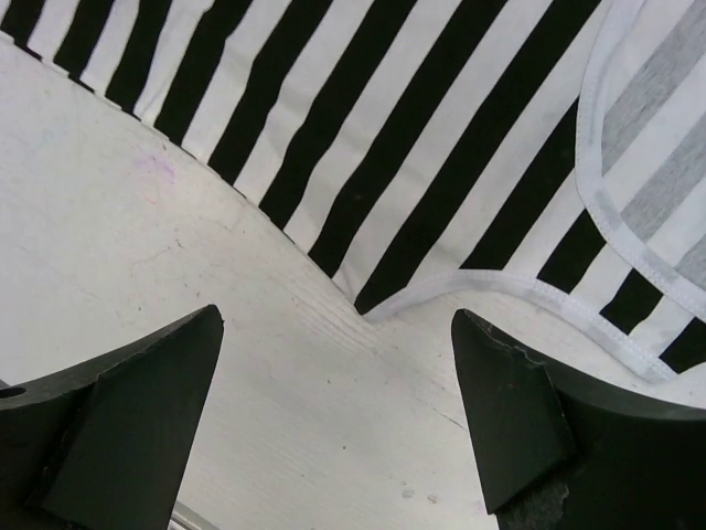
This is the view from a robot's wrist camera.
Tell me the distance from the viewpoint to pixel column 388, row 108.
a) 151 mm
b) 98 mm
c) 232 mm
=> c
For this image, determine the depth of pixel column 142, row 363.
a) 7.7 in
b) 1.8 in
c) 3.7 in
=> c
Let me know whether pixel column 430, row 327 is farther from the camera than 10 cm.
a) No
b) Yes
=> b
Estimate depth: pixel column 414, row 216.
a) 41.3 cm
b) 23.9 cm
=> b
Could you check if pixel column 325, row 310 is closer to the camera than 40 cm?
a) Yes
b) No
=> a
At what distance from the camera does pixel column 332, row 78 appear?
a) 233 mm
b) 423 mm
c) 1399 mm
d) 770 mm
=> a
